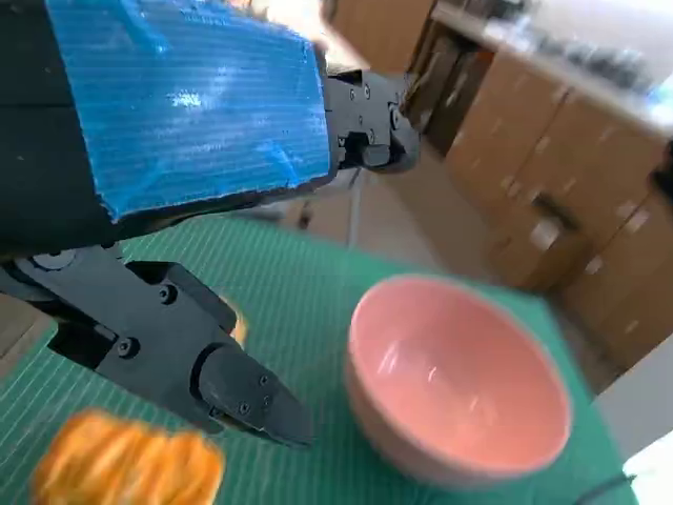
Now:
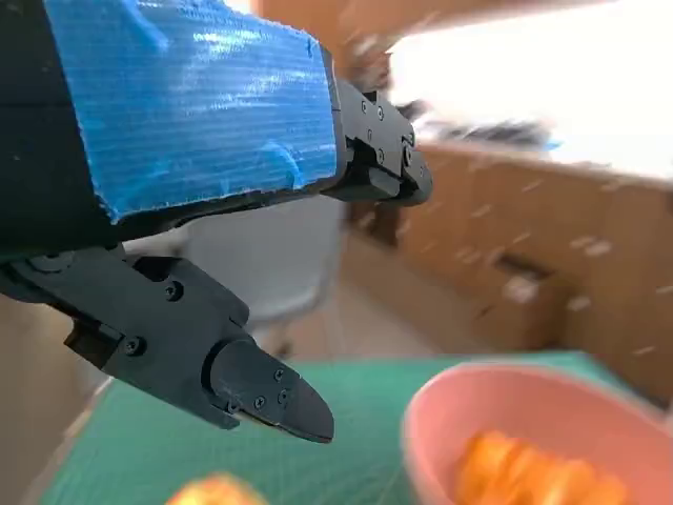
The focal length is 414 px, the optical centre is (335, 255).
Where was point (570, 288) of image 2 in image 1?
[588, 247]
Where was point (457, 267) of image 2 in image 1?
[495, 194]
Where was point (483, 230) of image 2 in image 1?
[534, 165]
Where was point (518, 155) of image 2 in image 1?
[607, 97]
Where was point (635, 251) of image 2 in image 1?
[672, 235]
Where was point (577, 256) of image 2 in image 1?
[613, 220]
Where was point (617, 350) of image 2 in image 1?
[608, 318]
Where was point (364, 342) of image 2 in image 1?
[379, 236]
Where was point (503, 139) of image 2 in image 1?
[597, 73]
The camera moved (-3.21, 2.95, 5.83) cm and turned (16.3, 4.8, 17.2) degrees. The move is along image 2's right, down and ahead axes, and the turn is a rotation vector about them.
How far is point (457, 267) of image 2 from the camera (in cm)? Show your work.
Match in image 1: (495, 194)
Lens distortion: small
Corrected for the turn = (495, 194) rotated by (-16.3, -4.8, -17.2) degrees = (448, 273)
Parallax in x = 448 - 457 = -9 px, too small to triangulate
Estimated depth ≈ 218.6 cm
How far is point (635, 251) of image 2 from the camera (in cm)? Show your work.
Match in image 1: (672, 235)
Lens distortion: small
Corrected for the turn = (672, 235) rotated by (-16.3, -4.8, -17.2) degrees = (614, 261)
Parallax in x = 614 - 635 = -21 px
Pixels from centre = 614 - 335 = 279 px
Depth = (focal length × move right - pixels from centre × move ahead) / parallax = (414 × (-3.21) - 279 × 5.83) / (-21) = (-1328.94 - 1626.57) / (-21) = -2955.51 / (-21) = 140.7 cm
